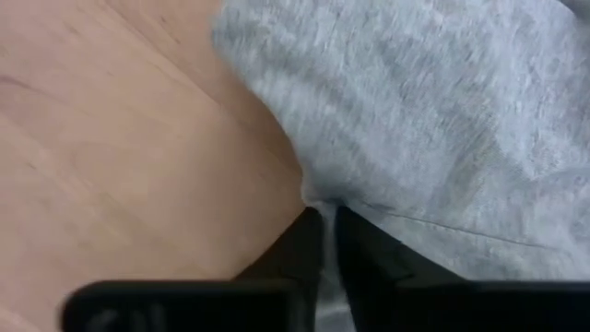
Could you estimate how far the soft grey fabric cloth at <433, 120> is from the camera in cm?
10.8 centimetres
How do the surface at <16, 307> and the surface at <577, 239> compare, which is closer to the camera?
The surface at <16, 307>
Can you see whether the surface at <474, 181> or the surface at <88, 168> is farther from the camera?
The surface at <474, 181>
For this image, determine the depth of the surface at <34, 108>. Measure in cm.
8.3 centimetres
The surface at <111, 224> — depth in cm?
9.2 centimetres
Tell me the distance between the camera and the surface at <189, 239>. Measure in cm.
9.7 centimetres
